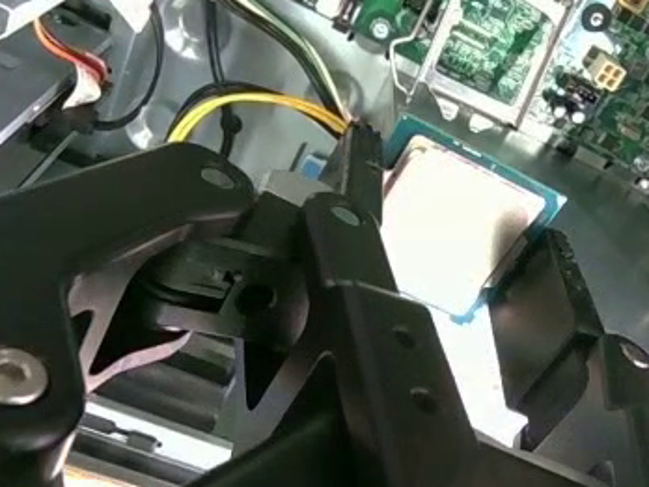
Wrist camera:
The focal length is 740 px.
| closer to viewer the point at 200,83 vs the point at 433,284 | the point at 433,284 |
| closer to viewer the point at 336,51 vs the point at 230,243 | the point at 230,243 |
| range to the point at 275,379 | 10.2 cm |
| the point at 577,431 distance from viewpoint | 10.6 cm |
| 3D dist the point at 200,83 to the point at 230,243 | 24.3 cm |
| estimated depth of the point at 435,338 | 9.0 cm |
